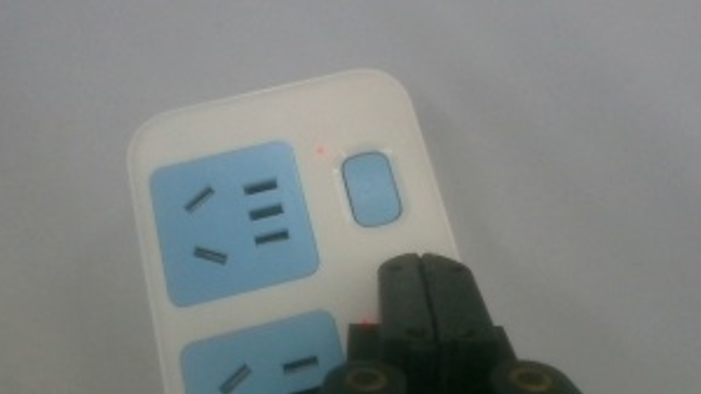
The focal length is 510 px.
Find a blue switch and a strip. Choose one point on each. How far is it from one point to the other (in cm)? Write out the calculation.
Blue switch: at (371, 191), depth ≈ 12.0 cm
Strip: at (266, 111), depth ≈ 12.4 cm
Difference in the image plane ≈ 3.3 cm
Depth difference = 12.4 − 12.0 = 0.4 cm
Straight-line distance = √(difference in the image plane² + depth difference²) = √(3.3² + 0.4²) = 3.3 cm
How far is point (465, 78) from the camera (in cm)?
15.9
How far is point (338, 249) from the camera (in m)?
0.116
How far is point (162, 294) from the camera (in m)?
0.113
